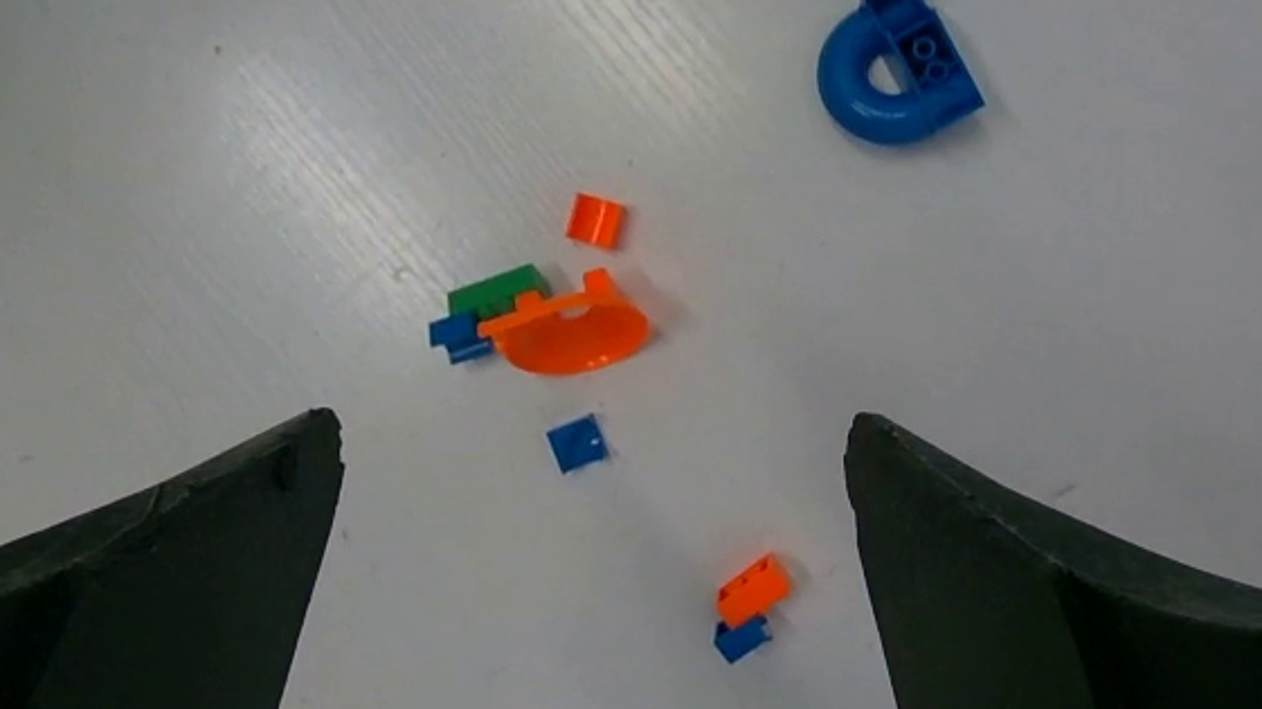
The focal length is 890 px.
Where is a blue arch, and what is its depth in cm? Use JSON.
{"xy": [900, 66], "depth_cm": 26.7}
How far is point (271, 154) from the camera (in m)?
0.32
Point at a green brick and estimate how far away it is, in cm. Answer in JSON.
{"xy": [496, 293], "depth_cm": 29.4}
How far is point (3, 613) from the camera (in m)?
0.07
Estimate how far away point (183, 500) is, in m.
0.10
